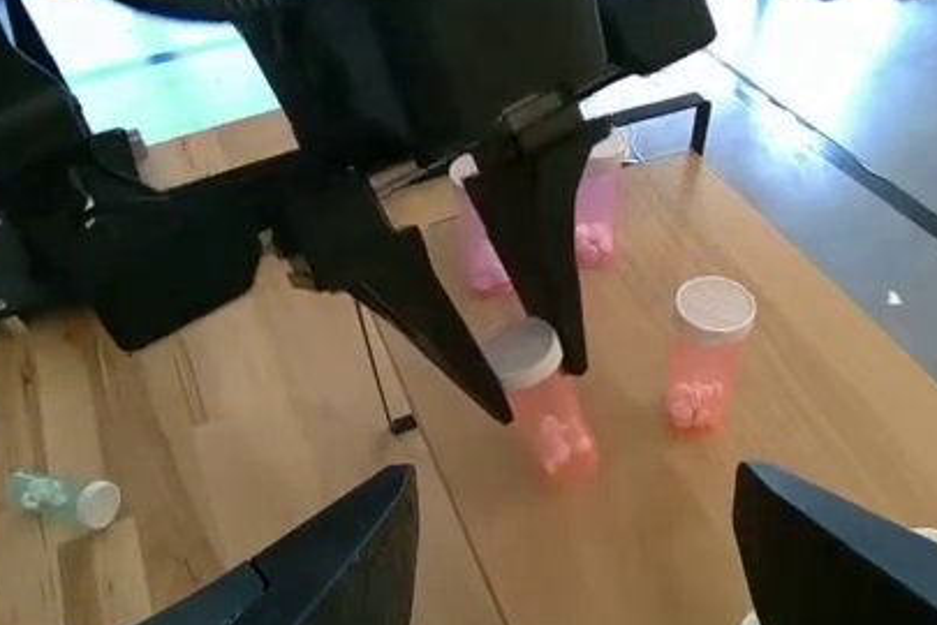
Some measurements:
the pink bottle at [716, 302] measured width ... 0.9 inches
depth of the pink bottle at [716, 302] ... 9.8 inches
